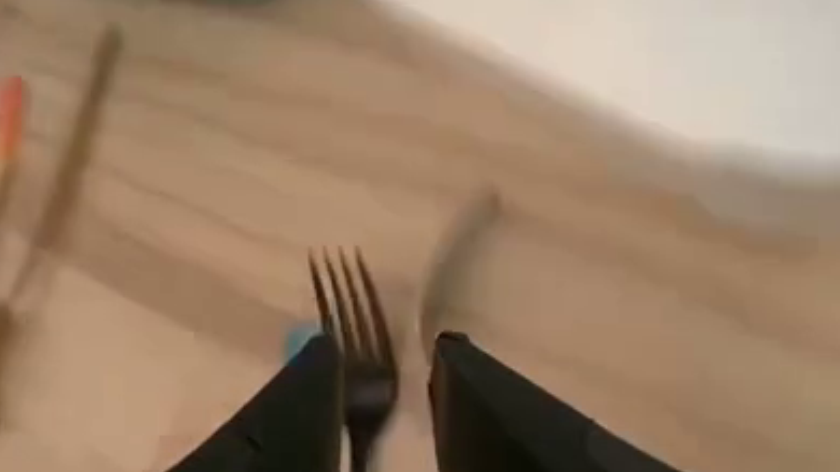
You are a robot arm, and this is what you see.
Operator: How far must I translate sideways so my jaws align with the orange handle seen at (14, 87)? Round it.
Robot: 19 cm left
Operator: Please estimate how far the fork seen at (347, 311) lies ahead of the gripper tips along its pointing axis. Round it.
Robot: About 14 cm
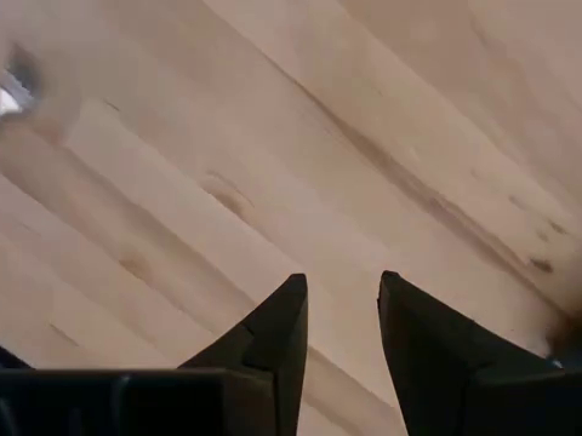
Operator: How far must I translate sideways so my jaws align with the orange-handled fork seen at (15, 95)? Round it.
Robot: 20 cm left
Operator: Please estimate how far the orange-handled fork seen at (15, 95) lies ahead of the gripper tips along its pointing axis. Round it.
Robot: About 17 cm
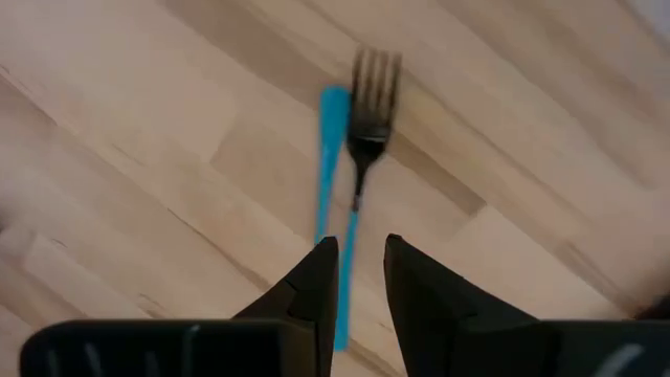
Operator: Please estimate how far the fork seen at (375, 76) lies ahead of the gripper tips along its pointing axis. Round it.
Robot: About 10 cm
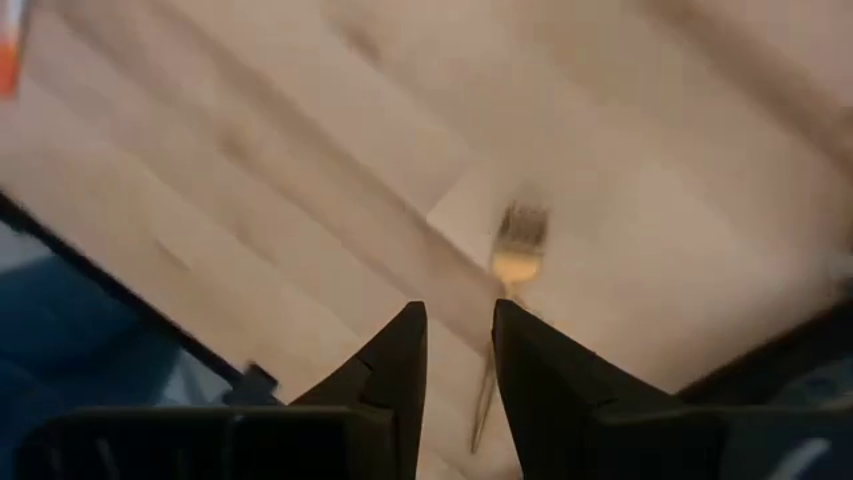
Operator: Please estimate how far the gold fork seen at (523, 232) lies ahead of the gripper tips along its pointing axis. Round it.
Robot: About 10 cm
